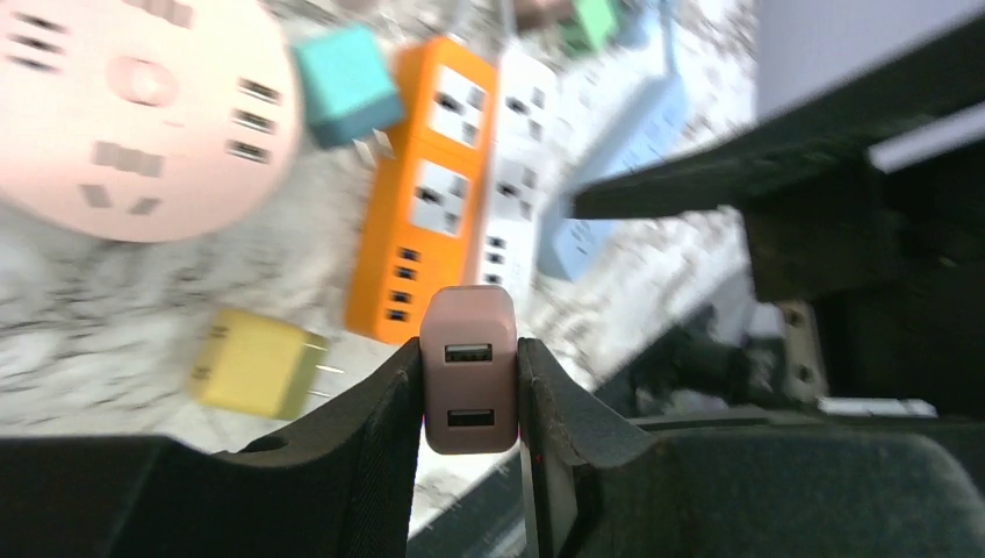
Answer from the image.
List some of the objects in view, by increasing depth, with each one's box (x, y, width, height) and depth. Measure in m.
- yellow block: [188, 308, 138, 112], 0.208 m
- light blue block: [293, 26, 112, 122], 0.224 m
- orange rectangular block: [345, 37, 152, 307], 0.257 m
- green block: [560, 0, 59, 57], 0.346 m

